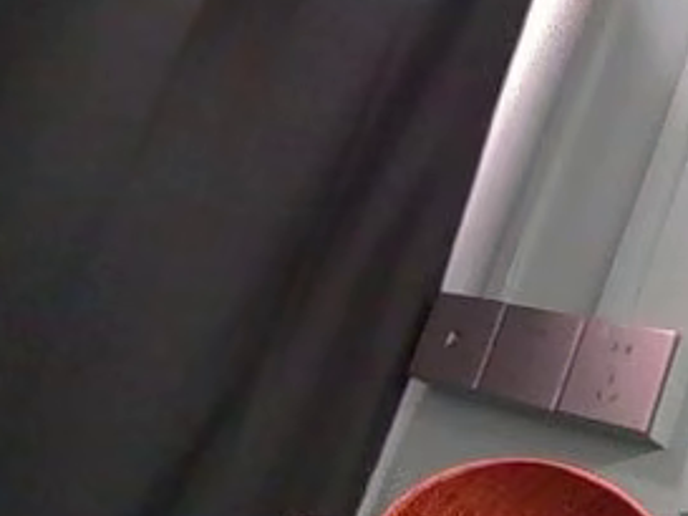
depth from camera for the surface at column 147, row 192
(1) 43.2 cm
(2) 86.7 cm
(2) 86.7 cm
i need the depth for the surface at column 154, row 21
(1) 85.5 cm
(2) 153.2 cm
(1) 85.5 cm
How distant is the surface at column 154, row 21 from the surface at column 149, row 137?
(1) 9.9 cm
(2) 4.8 cm
(1) 9.9 cm
How far away from the viewer does the surface at column 661, row 232 sit?
(1) 85.9 cm
(2) 26.8 cm
(3) 48.0 cm
(4) 153.8 cm
(1) 85.9 cm
Looking at this photo, what's the depth of the surface at column 520, row 293?
(1) 166.7 cm
(2) 30.5 cm
(3) 94.7 cm
(4) 53.7 cm
(3) 94.7 cm
the camera and the surface at column 134, row 142 more than 60 cm apart?
(1) Yes
(2) No
(1) Yes
